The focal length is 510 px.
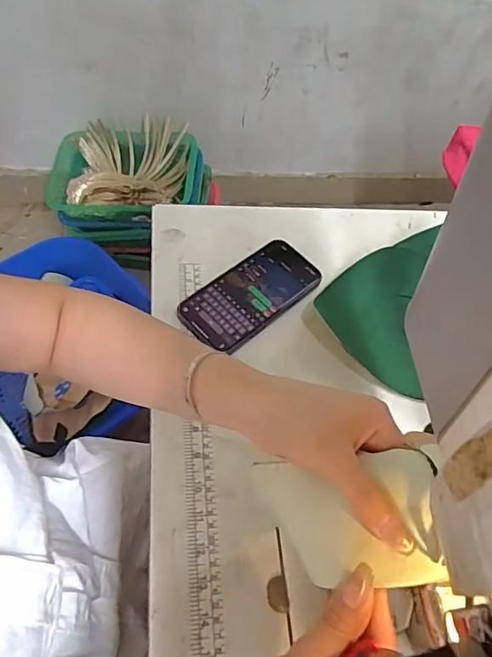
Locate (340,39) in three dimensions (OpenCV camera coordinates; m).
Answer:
(0.254, -0.776, 1.329)

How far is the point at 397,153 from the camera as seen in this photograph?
168.8 centimetres

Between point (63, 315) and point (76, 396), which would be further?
point (76, 396)

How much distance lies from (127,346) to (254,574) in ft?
0.710

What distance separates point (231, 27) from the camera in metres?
1.264

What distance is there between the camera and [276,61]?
1.353 meters

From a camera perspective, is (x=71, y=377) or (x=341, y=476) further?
(x=71, y=377)

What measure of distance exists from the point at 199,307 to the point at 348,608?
1.145 feet

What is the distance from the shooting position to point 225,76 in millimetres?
1386

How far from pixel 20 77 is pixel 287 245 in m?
1.237

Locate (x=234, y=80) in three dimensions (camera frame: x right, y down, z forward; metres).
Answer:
(-0.032, -0.688, 1.396)

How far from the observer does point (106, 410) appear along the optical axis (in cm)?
111.4

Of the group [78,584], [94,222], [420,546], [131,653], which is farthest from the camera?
[94,222]

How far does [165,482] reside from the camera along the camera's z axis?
47.7 cm

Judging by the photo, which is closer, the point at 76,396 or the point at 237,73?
the point at 76,396

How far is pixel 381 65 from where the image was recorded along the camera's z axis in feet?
4.638

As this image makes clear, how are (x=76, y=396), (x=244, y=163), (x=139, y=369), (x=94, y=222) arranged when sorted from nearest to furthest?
(x=139, y=369), (x=76, y=396), (x=94, y=222), (x=244, y=163)

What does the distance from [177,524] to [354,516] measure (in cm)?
21.1

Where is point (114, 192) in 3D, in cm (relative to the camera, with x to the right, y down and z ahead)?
(-34.2, -35.6, 135.1)

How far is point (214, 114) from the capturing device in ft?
4.870

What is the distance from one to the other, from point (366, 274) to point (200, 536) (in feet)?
1.074

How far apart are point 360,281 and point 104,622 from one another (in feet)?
1.481

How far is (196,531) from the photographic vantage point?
45.6 centimetres
